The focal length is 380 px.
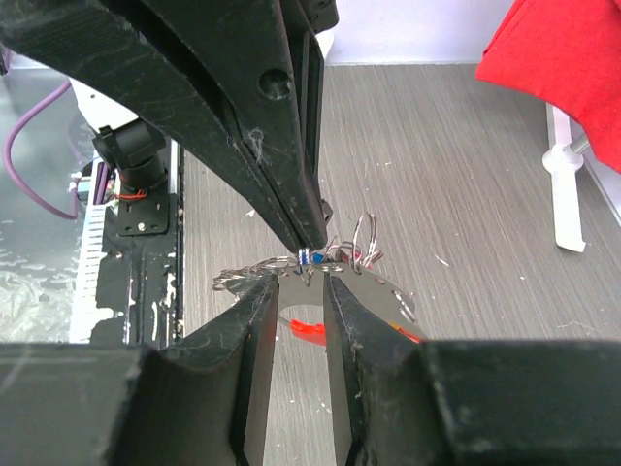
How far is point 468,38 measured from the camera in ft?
2.526

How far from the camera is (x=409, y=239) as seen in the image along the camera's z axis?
0.577 metres

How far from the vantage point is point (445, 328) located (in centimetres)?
51.8

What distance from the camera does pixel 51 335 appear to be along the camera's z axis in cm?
46.7

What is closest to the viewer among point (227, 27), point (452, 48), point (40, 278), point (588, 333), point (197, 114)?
point (227, 27)

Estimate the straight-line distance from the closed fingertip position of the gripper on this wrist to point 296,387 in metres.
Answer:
0.358

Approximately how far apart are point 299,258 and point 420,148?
0.567m

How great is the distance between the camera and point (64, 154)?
59.0 cm

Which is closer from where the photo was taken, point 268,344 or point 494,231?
point 268,344

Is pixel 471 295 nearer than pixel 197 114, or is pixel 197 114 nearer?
pixel 197 114

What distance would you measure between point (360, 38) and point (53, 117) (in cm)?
57.1

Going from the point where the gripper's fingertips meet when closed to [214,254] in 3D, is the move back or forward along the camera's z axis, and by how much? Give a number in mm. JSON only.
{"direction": "forward", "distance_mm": 388}

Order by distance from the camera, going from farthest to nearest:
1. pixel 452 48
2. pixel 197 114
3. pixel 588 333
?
pixel 452 48, pixel 588 333, pixel 197 114

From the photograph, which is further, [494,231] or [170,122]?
[494,231]

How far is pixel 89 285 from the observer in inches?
19.66

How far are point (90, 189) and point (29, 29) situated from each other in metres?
0.572

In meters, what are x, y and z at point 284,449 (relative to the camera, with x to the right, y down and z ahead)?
(-0.024, 0.243, 0.435)

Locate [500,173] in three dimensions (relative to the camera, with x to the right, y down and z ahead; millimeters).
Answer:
(336, -110, 652)

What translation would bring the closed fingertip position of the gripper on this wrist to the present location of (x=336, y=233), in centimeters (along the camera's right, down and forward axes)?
(4.8, -2.4, 42.1)

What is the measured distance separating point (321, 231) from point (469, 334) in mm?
449

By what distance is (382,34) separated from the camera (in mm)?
741

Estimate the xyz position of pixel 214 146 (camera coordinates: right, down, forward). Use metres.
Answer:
(-0.026, -0.026, 0.109)

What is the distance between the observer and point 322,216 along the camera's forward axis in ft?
0.498

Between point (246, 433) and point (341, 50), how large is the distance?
0.797 m

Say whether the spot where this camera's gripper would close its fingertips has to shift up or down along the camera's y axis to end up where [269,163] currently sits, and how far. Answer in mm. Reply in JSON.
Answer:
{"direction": "up", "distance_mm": 40}

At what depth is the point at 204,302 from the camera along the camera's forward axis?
505 mm
